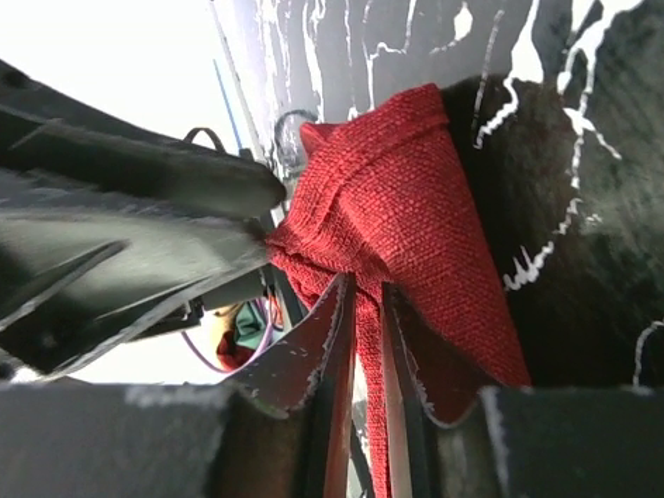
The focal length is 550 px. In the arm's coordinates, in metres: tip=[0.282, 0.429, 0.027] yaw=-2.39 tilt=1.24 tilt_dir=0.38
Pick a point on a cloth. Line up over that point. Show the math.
Cloth: at (381, 211)
Going straight down, the gripper lands at: (420, 276)
Error right in the picture ≈ 0.027 m, ignoring height (the point only appears left of the landing spot because of the viewpoint)
Error up in the picture ≈ 0.039 m
Picture right, in the arm's axes = (cos(yaw), sin(yaw)) = (cos(-2.39), sin(-2.39)) = (-0.731, -0.683)
Picture up, in the arm's axes = (-sin(yaw), cos(yaw)) = (0.683, -0.731)
Move = error right × picture right + error up × picture up = 0.027 × (-0.731, -0.683) + 0.039 × (0.683, -0.731) = (0.007, -0.047) m
Target = tip + move = (0.282, 0.429) + (0.007, -0.047) = (0.289, 0.382) m
Distance to move = √(0.007² + (-0.047)²) = 0.048 m
Already lined up (within 0.02 m)? 0.048 ≥ 0.02, so no
